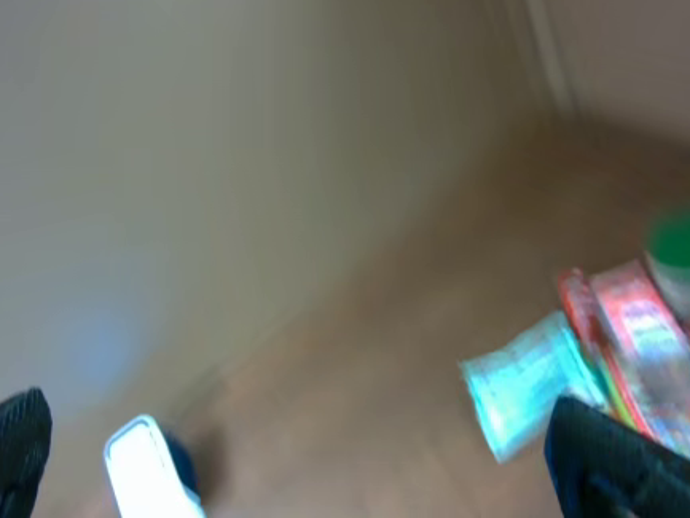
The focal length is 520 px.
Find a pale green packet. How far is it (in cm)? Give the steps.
Pixel: (528, 373)
Endpoints: (477, 413), (583, 358)
Apparent size = sqrt((583 - 477)^2 + (413 - 358)^2) = 119 px
True size ≈ 11.6 cm
Distance = focal length * true size / apparent size = 520 * 11.6 / 119 = 50.7 cm
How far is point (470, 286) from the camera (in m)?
0.658
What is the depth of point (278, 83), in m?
0.623
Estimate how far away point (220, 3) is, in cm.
55.3
